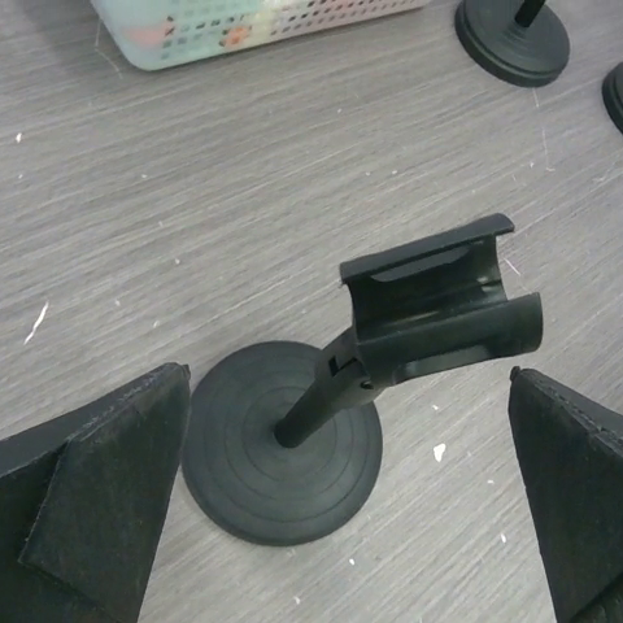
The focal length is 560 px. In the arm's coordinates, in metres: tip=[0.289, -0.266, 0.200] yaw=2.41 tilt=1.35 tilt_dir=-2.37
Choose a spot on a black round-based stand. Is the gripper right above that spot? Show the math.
Black round-based stand: at (279, 493)
Spot straight below the gripper: (348, 381)
Offset right in the picture ≈ 0.009 m, after correcting for the viewing angle (in raw pixels, the point is left of the landing spot)
Offset up in the picture ≈ -0.004 m
Picture right, in the arm's axes = (cos(yaw), sin(yaw)) = (cos(2.41), sin(2.41)) = (-0.744, 0.668)
Picture up, in the arm's axes = (-sin(yaw), cos(yaw)) = (-0.668, -0.744)
Move = offset right × picture right + offset up × picture up = 0.009 × (-0.744, 0.668) + (-0.004) × (-0.668, -0.744) = (-0.004, 0.009) m
Goal = tip + move = (0.289, -0.266) + (-0.004, 0.009) = (0.285, -0.257) m
Length of the move = √((-0.004)² + 0.009²) = 0.010 m
Lined up (within 0.02 m)? 0.010 < 0.02, so yes
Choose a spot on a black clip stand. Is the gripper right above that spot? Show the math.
Black clip stand: at (283, 434)
Spot straight below the gripper: (348, 381)
Offset right in the picture ≈ 0.007 m, after correcting for the viewing angle (in raw pixels, the point is left of the landing spot)
Offset up in the picture ≈ 0.024 m, after correcting for the viewing angle (in raw pixels, the point is below the landing spot)
Picture right, in the arm's axes = (cos(yaw), sin(yaw)) = (cos(2.41), sin(2.41)) = (-0.744, 0.668)
Picture up, in the arm's axes = (-sin(yaw), cos(yaw)) = (-0.668, -0.744)
Move = offset right × picture right + offset up × picture up = 0.007 × (-0.744, 0.668) + 0.024 × (-0.668, -0.744) = (-0.021, -0.013) m
Goal = tip + move = (0.289, -0.266) + (-0.021, -0.013) = (0.268, -0.279) m
Length of the move = √((-0.021)² + (-0.013)²) = 0.025 m
Lined up (within 0.02 m)? 0.025 ≥ 0.02, so no
